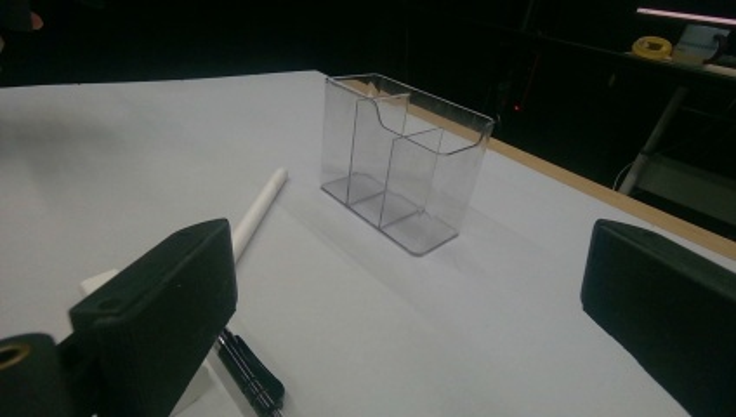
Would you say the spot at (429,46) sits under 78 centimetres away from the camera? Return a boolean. False
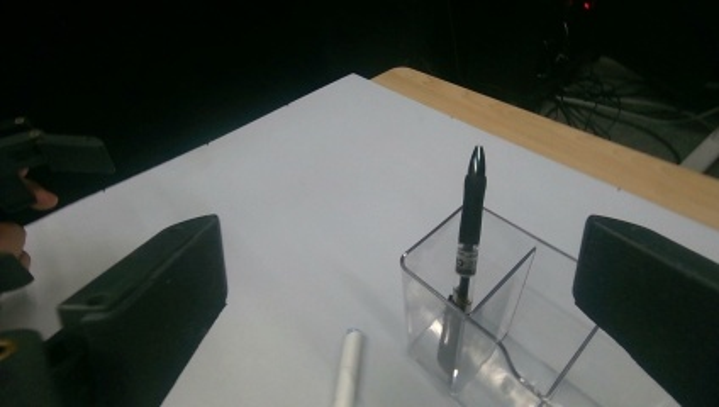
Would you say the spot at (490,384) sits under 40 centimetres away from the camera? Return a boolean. True
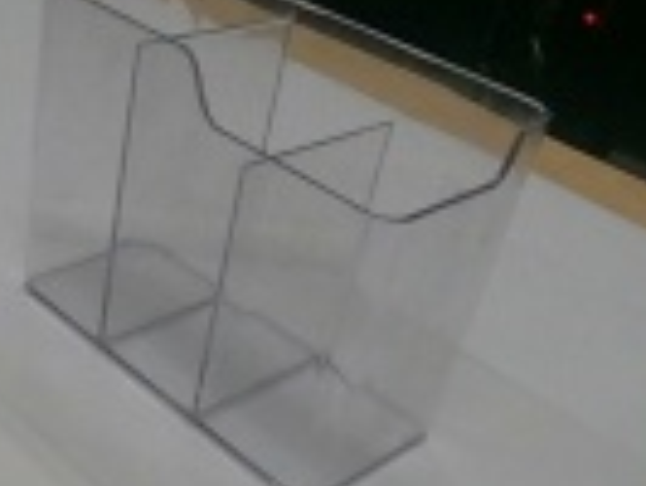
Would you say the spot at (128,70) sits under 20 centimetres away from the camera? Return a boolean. False
